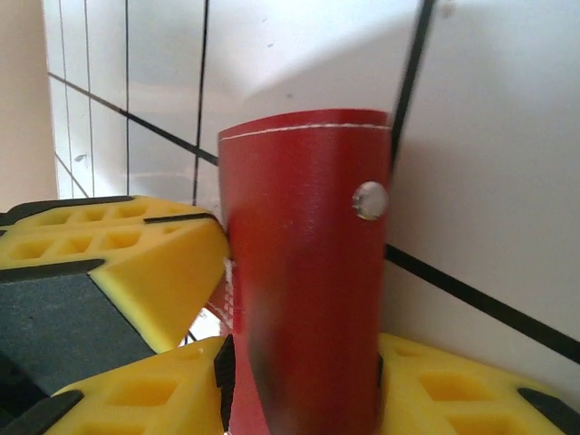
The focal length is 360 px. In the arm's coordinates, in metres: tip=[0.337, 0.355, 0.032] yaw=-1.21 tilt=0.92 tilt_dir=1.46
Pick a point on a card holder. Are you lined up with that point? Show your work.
Card holder: at (300, 227)
Spot straight below the gripper: (297, 353)
Error right in the picture ≈ 0.013 m
Error up in the picture ≈ 0.035 m
Picture right, in the arm's axes = (cos(yaw), sin(yaw)) = (cos(-1.21), sin(-1.21)) = (0.353, -0.936)
Picture up, in the arm's axes = (-sin(yaw), cos(yaw)) = (0.936, 0.353)
Move = error right × picture right + error up × picture up = 0.013 × (0.353, -0.936) + 0.035 × (0.936, 0.353) = (0.037, 0.000) m
Target = tip + move = (0.337, 0.355) + (0.037, 0.000) = (0.374, 0.355) m
Length of the move = √(0.037² + 0.000²) = 0.037 m
Lined up (within 0.02 m)? 0.037 ≥ 0.02, so no
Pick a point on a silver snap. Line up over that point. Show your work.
Silver snap: at (371, 200)
Spot straight below the gripper: (297, 353)
Error right in the picture ≈ 0.025 m
Error up in the picture ≈ 0.040 m
Picture right, in the arm's axes = (cos(yaw), sin(yaw)) = (cos(-1.21), sin(-1.21)) = (0.353, -0.936)
Picture up, in the arm's axes = (-sin(yaw), cos(yaw)) = (0.936, 0.353)
Move = error right × picture right + error up × picture up = 0.025 × (0.353, -0.936) + 0.040 × (0.936, 0.353) = (0.046, -0.009) m
Target = tip + move = (0.337, 0.355) + (0.046, -0.009) = (0.383, 0.346) m
Length of the move = √(0.046² + (-0.009)²) = 0.047 m
Lined up to begin with (within 0.02 m)? 0.047 ≥ 0.02, so no
